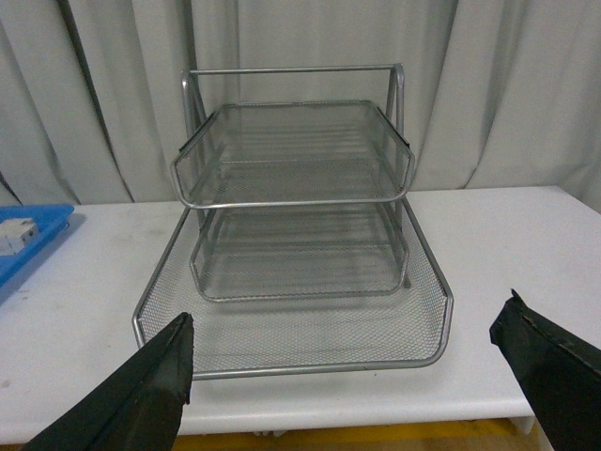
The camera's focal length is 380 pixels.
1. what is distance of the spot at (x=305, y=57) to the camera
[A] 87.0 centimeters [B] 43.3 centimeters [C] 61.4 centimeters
C
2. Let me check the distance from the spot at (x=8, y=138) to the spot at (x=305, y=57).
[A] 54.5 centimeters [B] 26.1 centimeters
A
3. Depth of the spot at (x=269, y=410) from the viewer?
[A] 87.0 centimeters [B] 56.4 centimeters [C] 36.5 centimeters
C
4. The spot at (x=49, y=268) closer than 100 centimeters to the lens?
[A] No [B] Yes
B
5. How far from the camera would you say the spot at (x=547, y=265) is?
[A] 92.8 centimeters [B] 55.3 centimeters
B
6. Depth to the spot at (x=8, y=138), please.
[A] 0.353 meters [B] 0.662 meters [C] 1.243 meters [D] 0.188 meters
B
